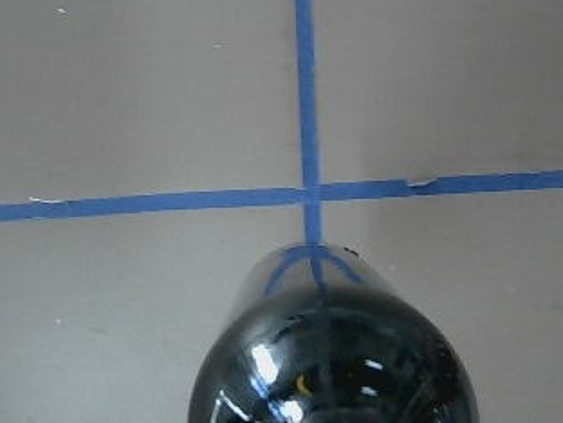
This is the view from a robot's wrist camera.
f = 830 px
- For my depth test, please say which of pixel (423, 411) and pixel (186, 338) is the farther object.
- pixel (186, 338)
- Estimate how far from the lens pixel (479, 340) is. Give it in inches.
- 18.7 inches
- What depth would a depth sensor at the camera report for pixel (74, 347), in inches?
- 19.6 inches
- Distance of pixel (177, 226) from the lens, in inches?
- 19.2 inches
